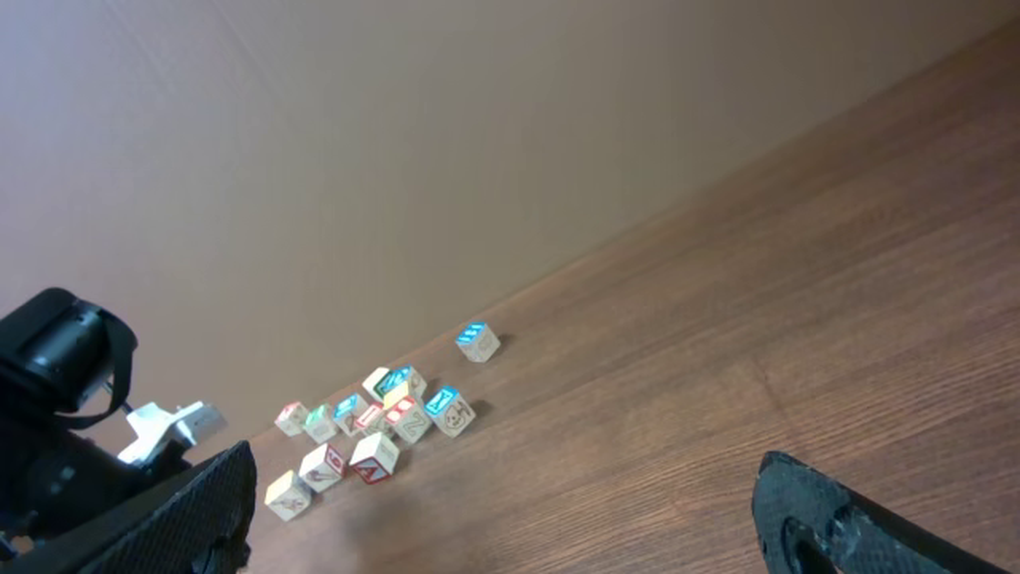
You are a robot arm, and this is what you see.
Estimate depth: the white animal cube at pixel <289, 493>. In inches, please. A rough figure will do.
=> roughly 20in
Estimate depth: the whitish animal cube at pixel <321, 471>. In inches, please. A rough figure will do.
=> roughly 20in
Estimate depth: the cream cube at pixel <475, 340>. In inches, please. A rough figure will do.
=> roughly 21in
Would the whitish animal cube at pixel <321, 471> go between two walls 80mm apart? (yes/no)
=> yes
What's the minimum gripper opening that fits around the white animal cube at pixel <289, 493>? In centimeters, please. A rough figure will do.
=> roughly 4cm
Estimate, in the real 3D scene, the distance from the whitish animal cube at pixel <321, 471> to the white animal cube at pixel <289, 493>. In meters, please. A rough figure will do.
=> roughly 0.04m
